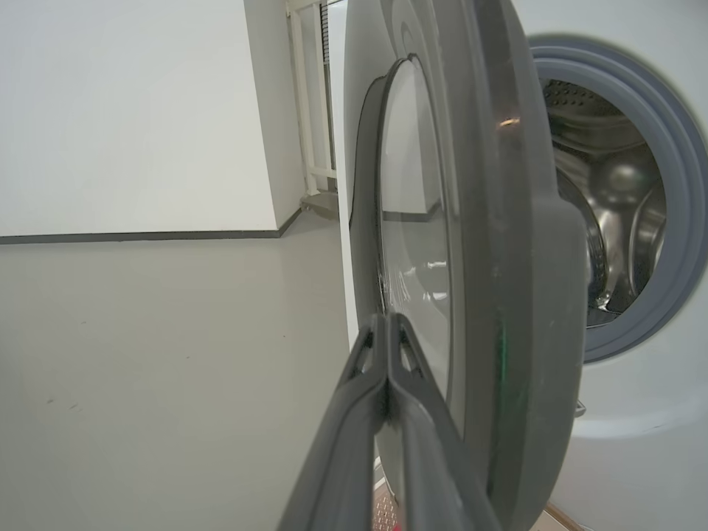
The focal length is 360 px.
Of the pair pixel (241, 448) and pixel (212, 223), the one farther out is pixel (212, 223).
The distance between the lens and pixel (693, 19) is 22 centimetres.
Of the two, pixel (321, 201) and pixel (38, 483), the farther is pixel (321, 201).
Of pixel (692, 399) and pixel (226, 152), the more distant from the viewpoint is pixel (226, 152).
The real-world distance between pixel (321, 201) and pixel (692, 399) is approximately 185 centimetres.
